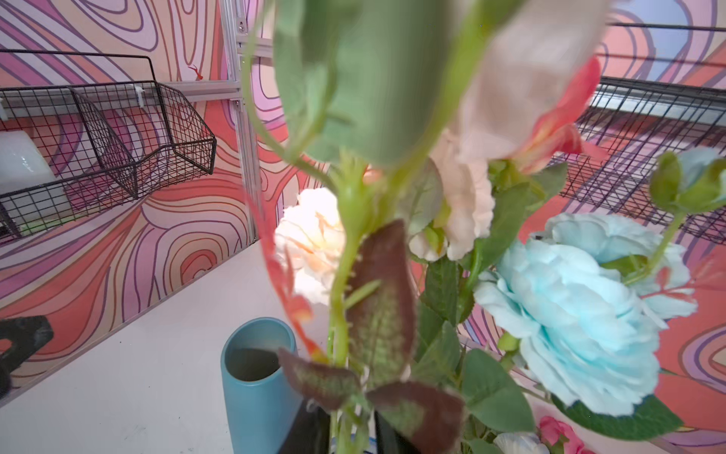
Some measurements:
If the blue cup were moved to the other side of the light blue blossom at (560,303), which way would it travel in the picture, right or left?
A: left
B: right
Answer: B
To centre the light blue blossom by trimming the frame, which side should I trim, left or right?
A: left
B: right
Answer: A
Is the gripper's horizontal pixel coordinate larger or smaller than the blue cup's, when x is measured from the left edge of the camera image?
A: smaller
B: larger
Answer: B
